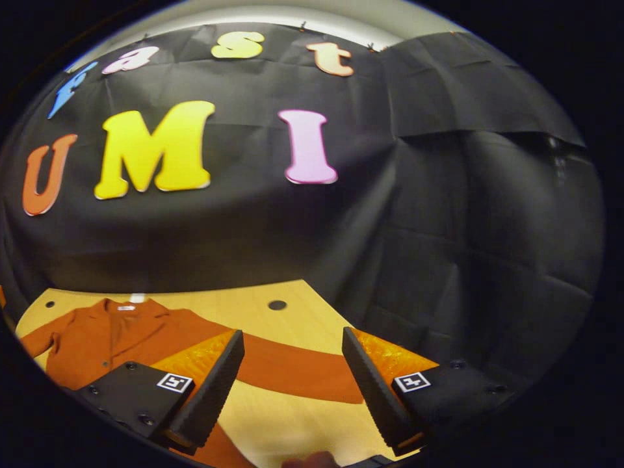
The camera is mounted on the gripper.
what is distance of the spot at 220,212 to the camera -> 52 centimetres
From this vantage point, how far off is the spot at 418,366? -> 8 centimetres
Checking: how far is the spot at 372,257 from my camera right now? -> 81 centimetres
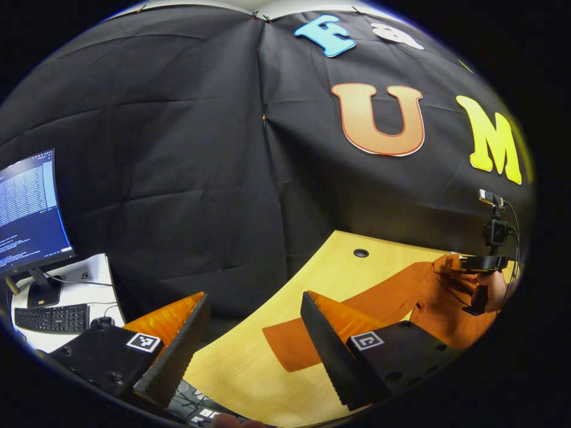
what is distance of the spot at 407,174 to the camera -> 50 centimetres
From this vantage point, how far off is the spot at 273,261? -> 77 centimetres
Checking: how far is the spot at 274,157 from my camera right now? -> 70 centimetres
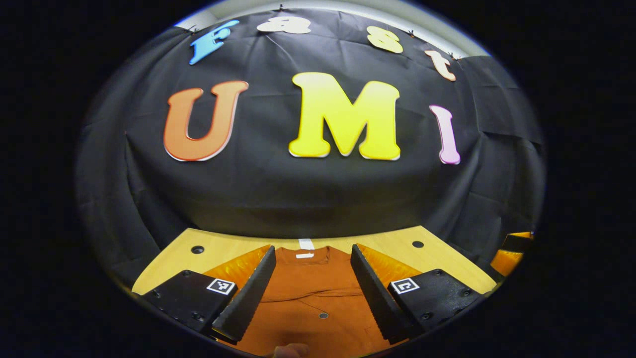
what is distance of the spot at 301,260 to the camera -> 47 centimetres
From this vantage point, how far off is the spot at 212,241? -> 52 centimetres
Checking: how far is the spot at 296,128 from my camera right now? -> 44 centimetres
